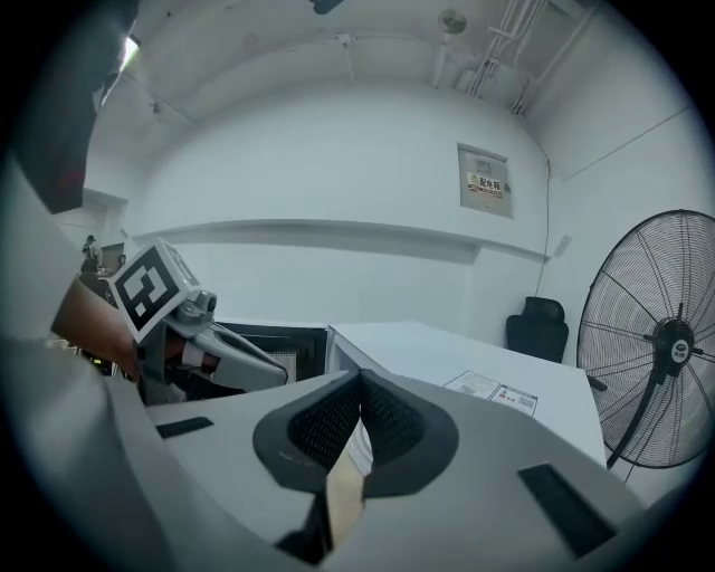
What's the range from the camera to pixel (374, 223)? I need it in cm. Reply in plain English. Around 104.8 cm.
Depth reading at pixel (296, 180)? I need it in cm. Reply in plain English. It's 106.7 cm away.
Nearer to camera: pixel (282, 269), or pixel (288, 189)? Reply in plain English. The closer one is pixel (288, 189).
